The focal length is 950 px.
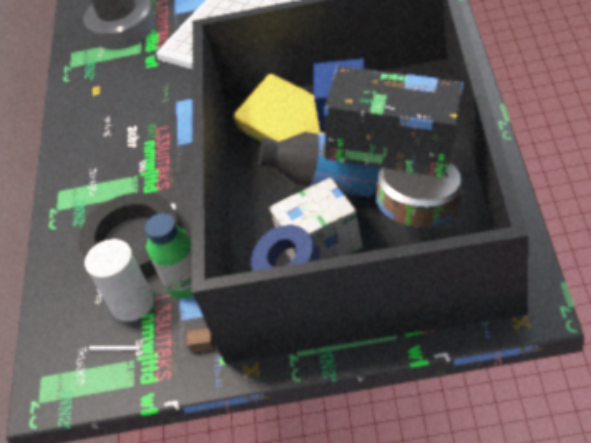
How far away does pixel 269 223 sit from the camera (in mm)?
1045

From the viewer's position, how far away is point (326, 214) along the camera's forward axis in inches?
37.55

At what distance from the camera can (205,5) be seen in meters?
1.31

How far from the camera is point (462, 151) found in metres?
1.06

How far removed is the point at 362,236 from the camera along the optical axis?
1.01 metres

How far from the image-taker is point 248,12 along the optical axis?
1.10 metres

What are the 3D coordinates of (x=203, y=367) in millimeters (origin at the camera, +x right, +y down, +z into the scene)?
(-92, 145, 938)

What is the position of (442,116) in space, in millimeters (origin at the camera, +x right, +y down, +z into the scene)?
(138, -98, 900)

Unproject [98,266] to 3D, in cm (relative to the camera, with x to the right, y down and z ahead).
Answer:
(-19.6, 4.5, 94.5)

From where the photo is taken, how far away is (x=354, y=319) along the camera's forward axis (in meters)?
0.90

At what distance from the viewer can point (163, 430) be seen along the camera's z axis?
186.1 cm

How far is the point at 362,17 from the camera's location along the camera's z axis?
1.11 meters
